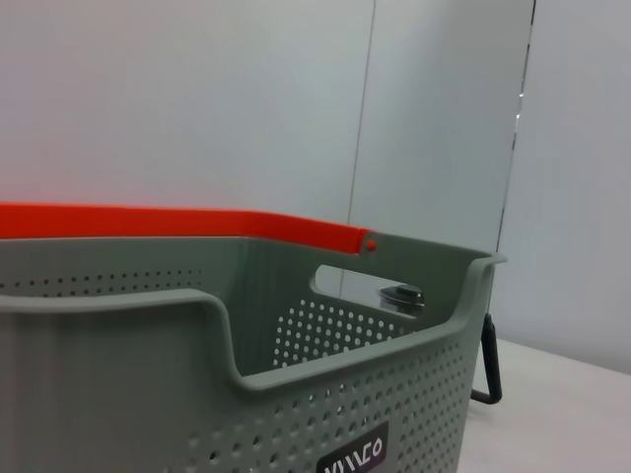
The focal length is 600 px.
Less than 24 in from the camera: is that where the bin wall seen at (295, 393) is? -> Yes
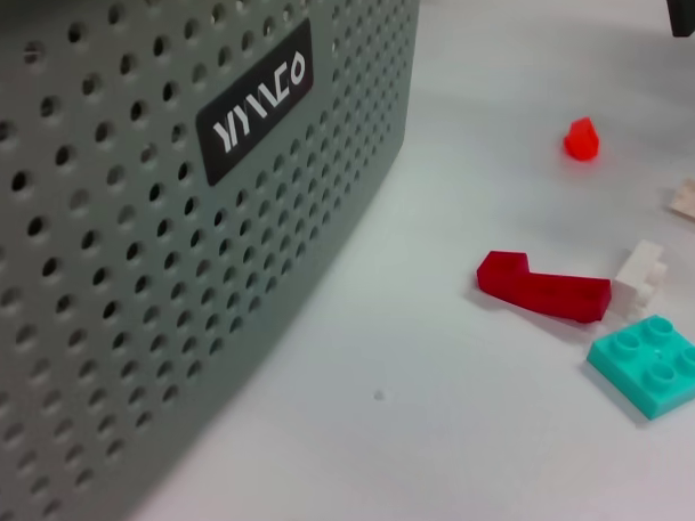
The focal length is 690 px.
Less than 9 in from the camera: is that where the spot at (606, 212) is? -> No
